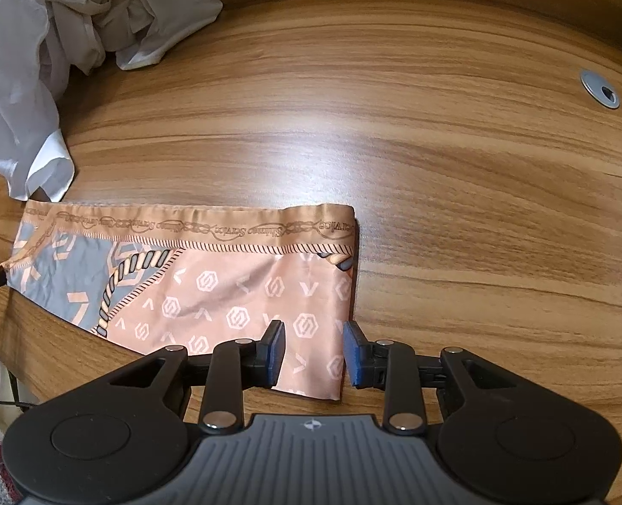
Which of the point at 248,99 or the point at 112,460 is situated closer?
the point at 112,460

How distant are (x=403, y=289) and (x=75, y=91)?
668 millimetres

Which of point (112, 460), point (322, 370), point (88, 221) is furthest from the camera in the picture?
point (88, 221)

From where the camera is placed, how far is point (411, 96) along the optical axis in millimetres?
265

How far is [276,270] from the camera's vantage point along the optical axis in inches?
9.21

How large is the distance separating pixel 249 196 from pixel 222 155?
6.1 cm

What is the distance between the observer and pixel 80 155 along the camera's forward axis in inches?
14.11

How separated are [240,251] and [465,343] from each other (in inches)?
7.23

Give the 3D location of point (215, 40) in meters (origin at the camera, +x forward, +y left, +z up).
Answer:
(0.365, 0.139, 0.303)

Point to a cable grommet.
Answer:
(600, 90)

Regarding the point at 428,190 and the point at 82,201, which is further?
the point at 82,201

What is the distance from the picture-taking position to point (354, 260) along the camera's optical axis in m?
0.230

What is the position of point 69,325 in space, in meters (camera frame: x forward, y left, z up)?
(0.272, 0.271, -0.083)

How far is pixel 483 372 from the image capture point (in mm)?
73

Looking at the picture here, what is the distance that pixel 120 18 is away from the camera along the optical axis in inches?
13.91

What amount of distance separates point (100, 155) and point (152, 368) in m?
0.395

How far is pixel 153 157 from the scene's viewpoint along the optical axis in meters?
0.315

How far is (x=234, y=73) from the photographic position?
12.94 inches
